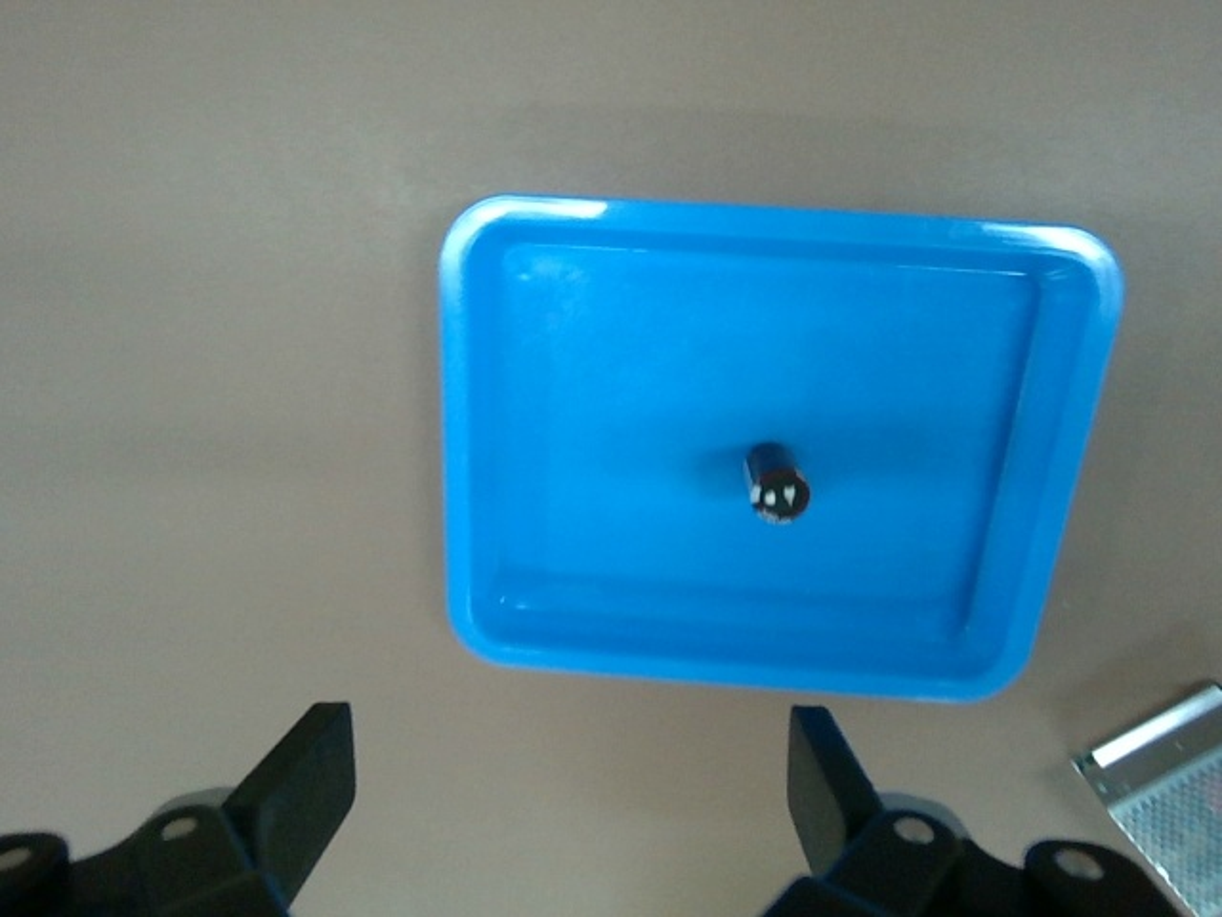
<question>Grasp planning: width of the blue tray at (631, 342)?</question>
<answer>around 335 mm</answer>
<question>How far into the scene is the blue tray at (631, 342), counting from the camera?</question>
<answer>around 404 mm</answer>
